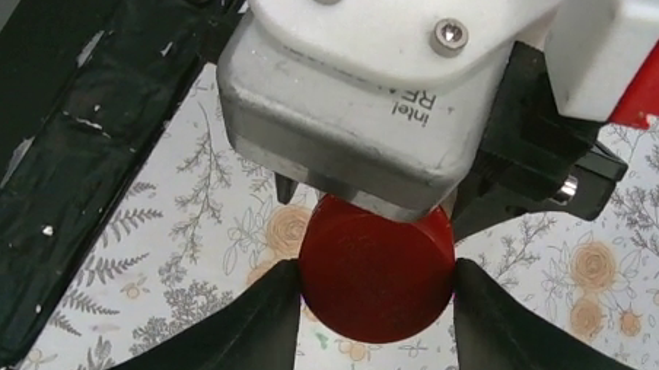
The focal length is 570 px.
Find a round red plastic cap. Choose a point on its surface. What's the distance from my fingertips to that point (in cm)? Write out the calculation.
Where the fingertips would meet: pixel (377, 273), depth ≈ 14.9 cm
Round red plastic cap: pixel (376, 274), depth ≈ 13.9 cm
Forward = object depth - fingertip depth = 13.9 - 14.9 = -1.0 cm
Right of the fingertips ≈ 0.0 cm
Down from the fingertips ≈ -0.1 cm
Distance = √(forward² + right² + down²) = √((-1.0)² + 0.0² + (-0.1)²) = 1.0 cm
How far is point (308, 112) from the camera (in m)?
0.084
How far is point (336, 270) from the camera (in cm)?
13.9
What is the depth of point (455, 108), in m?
0.087
